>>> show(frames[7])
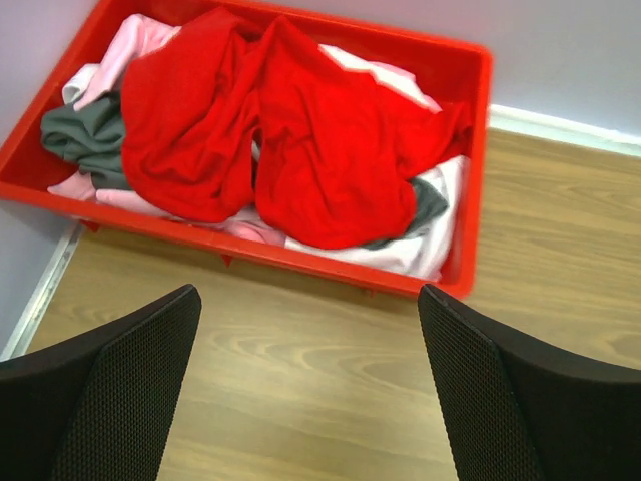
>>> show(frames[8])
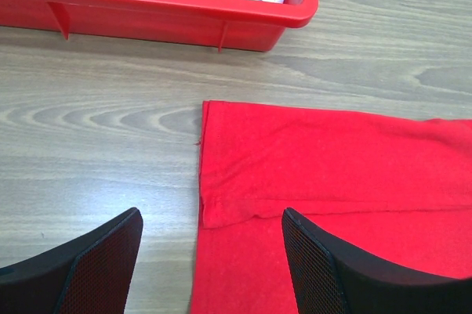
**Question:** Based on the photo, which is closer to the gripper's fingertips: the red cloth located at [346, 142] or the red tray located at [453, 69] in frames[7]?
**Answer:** the red cloth

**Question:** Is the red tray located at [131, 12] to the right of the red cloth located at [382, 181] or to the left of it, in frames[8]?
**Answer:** left

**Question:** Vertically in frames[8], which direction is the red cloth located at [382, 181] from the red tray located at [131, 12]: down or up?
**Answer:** down

